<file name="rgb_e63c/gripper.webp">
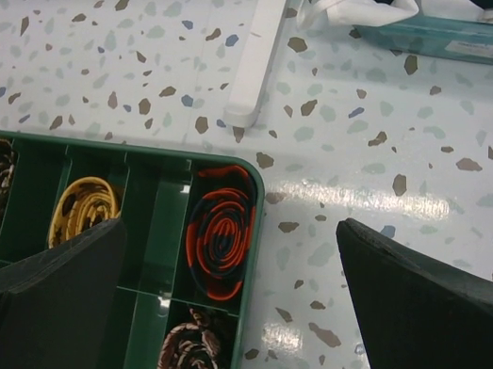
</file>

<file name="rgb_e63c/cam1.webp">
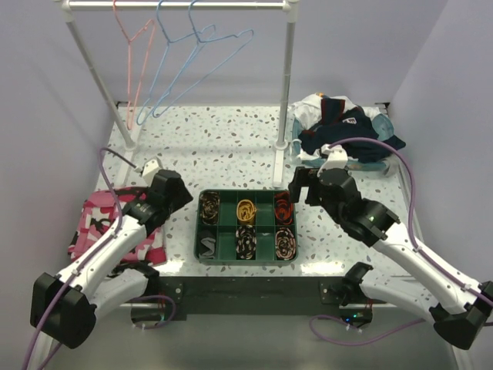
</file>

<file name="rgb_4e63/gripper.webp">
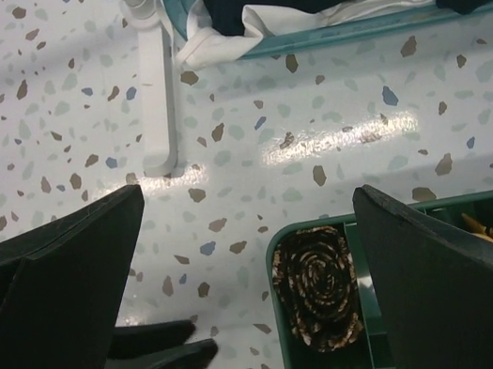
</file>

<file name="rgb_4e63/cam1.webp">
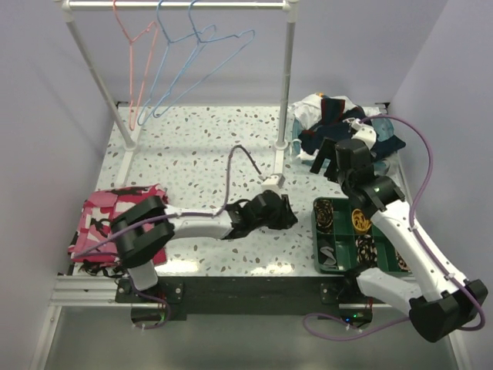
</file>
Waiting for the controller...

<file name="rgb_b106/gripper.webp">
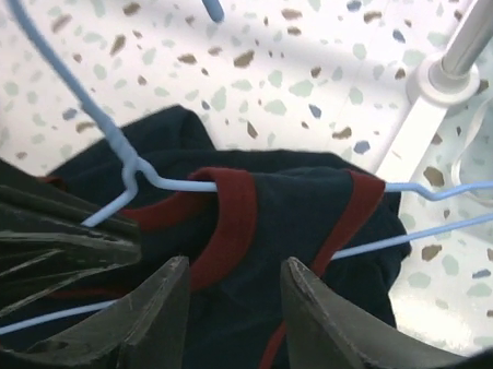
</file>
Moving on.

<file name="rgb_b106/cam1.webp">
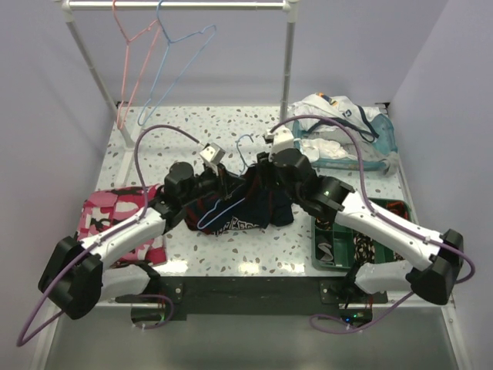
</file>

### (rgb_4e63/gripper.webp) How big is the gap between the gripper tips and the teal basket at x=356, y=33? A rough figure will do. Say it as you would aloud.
twenty centimetres

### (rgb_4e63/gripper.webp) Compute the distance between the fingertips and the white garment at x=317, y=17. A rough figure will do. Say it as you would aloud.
twenty-one centimetres

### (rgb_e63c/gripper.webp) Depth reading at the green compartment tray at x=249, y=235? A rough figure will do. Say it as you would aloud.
thirty centimetres

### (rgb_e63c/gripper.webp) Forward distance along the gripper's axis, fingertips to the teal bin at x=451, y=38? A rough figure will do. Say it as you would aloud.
eighteen centimetres

